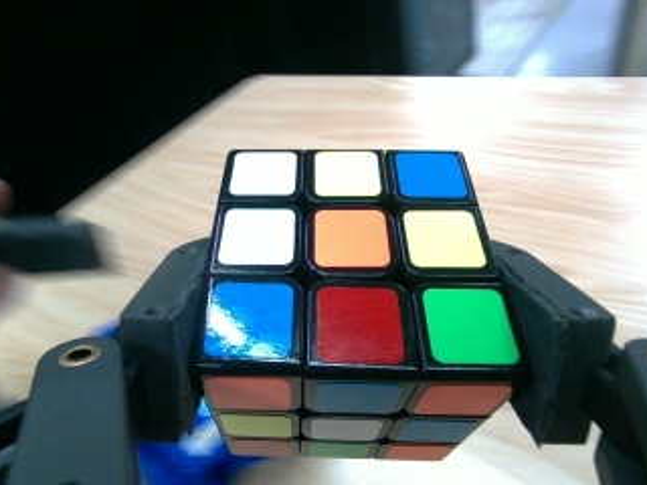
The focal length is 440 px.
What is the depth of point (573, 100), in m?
0.381
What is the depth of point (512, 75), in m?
1.777
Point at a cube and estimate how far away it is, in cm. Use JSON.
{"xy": [356, 294], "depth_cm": 8.3}
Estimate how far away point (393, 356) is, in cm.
7.7
